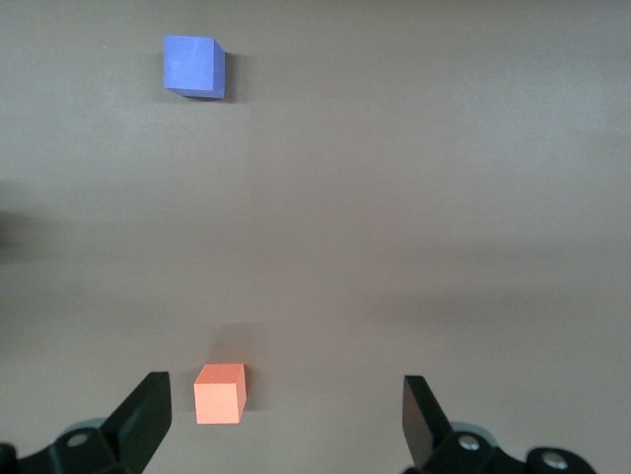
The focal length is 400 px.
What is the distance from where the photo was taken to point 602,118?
54.0 cm

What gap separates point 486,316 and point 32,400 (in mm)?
714

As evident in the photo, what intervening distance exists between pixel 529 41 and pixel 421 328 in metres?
0.42

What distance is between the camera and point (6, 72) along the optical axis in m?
0.53

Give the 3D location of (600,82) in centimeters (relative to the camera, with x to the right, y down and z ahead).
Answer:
(38.7, -21.0, 53.1)

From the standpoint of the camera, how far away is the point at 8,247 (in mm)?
570

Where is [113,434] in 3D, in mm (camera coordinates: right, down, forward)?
(-59, 57, 113)

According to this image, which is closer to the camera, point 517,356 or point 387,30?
point 387,30

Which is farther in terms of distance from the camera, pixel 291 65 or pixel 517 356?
pixel 517 356

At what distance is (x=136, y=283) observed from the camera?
1.908 ft

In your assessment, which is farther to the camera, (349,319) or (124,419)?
(349,319)

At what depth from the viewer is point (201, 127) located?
21.32 inches

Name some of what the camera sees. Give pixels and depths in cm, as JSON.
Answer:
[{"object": "orange block", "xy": [219, 392], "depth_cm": 55.3}, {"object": "purple block", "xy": [194, 68], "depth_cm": 47.3}]

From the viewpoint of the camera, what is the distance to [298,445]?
631 millimetres

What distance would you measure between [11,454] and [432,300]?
53.0 centimetres

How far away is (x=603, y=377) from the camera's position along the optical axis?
60.9 cm

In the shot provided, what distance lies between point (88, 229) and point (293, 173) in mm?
306

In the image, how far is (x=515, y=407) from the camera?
619 mm
